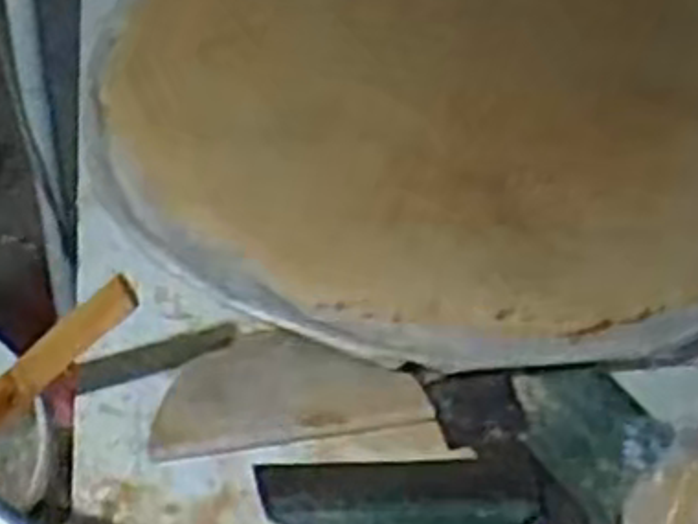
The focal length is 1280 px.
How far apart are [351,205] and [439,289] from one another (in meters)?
0.127

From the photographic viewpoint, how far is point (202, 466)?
0.916 metres

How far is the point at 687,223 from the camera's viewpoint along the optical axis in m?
1.062

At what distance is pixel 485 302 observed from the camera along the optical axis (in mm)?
970

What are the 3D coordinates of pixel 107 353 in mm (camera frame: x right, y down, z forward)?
(-188, 72, 983)

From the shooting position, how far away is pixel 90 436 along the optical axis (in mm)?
921

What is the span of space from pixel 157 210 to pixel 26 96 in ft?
1.645

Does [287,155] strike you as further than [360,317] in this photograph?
Yes

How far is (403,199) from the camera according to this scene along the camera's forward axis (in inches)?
40.35

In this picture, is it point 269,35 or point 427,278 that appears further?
point 269,35

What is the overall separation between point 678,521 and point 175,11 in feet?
2.126

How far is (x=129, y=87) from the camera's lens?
112.8 cm

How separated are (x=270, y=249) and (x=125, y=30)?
11.74 inches

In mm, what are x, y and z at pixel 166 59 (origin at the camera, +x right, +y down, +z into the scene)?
(-167, -185, 1157)

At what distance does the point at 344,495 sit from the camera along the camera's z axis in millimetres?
906

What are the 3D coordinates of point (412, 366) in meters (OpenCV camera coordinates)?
(0.047, 0.078, 0.962)

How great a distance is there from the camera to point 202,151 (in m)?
1.088

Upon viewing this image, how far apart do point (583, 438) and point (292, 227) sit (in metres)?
0.281

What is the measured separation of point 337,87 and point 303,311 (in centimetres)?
27.0

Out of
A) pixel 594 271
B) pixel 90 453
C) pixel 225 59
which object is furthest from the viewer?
pixel 225 59

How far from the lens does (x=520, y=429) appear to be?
0.949 meters

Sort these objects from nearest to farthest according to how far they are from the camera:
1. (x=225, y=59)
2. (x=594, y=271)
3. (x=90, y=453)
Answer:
(x=90, y=453), (x=594, y=271), (x=225, y=59)

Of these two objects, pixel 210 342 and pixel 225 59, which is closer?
pixel 210 342
